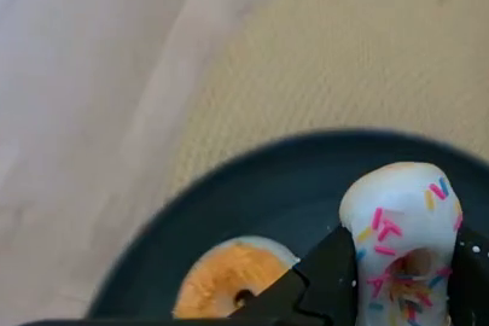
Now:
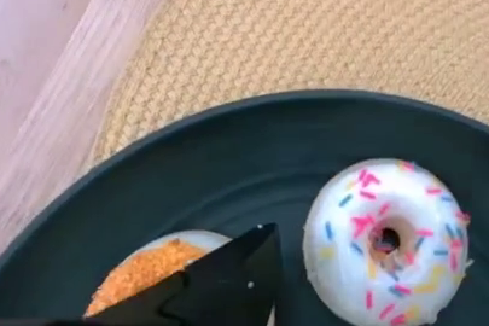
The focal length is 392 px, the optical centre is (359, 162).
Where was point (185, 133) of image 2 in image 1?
[241, 164]
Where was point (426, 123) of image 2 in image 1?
[418, 149]
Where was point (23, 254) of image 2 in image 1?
[134, 255]
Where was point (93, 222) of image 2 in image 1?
[178, 232]
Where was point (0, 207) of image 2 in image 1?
[100, 224]
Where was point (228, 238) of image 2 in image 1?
[275, 240]
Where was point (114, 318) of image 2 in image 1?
on the gripper
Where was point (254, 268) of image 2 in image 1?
on the gripper
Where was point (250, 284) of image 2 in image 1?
on the gripper
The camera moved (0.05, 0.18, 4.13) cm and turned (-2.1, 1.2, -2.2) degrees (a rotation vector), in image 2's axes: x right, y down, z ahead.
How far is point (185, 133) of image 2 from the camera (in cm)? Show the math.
In image 1: (241, 164)
Lens distortion: small
With the camera's turn undone = (241, 164) rotated by (2.1, -1.2, 2.2) degrees = (232, 145)
Disparity in x = 232 - 185 = 47 px
Pixels from centre = 232 - 359 = -127 px
Depth = (focal length × move right - pixels from centre × move ahead) / disparity = (392 × 0.05 - (-127) × 4.13) / 47 = (19.6 - (-524.51)) / 47 = 544.11 / 47 = 11.6 cm
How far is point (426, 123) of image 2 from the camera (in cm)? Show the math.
In image 1: (418, 149)
Lens distortion: small
With the camera's turn undone = (418, 149) rotated by (2.1, -1.2, 2.2) degrees = (410, 137)
Disparity in x = 410 - 426 = -16 px
Pixels from centre = 410 - 359 = 51 px
Depth = (focal length × move right - pixels from centre × move ahead) / disparity = (392 × 0.05 - 51 × 4.13) / (-16) = (19.6 - 210.63) / (-16) = -191.03 / (-16) = 11.9 cm
